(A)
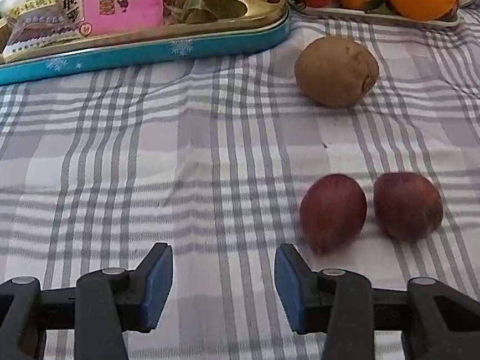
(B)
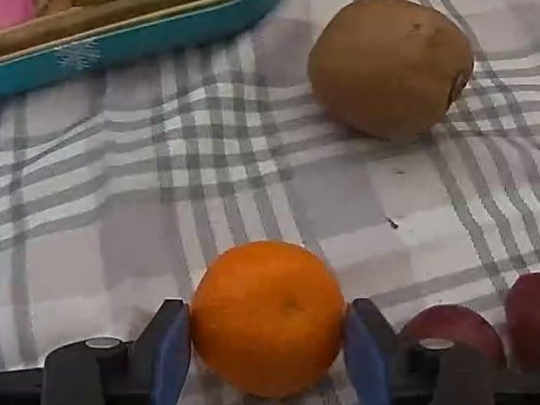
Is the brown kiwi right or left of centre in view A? Right.
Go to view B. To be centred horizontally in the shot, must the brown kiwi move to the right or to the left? Left.
